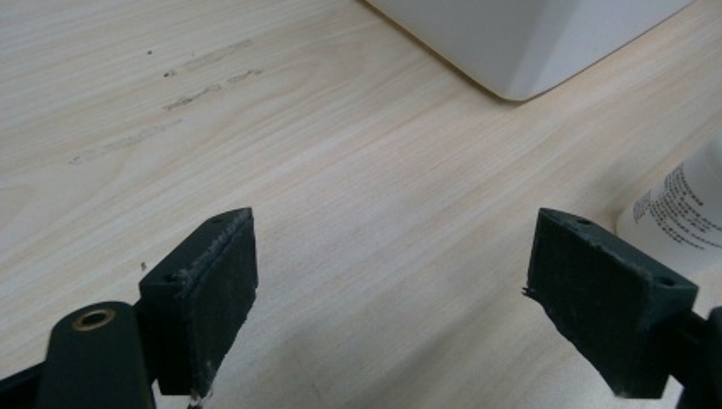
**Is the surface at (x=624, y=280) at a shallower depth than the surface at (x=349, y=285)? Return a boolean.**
True

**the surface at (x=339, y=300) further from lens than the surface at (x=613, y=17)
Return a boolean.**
False

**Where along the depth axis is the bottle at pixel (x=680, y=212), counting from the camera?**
Roughly 11.4 cm.

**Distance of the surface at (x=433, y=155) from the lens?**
Roughly 16.3 cm.

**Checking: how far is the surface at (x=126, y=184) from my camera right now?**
Roughly 15.2 cm.

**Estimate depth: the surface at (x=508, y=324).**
Roughly 12.5 cm.

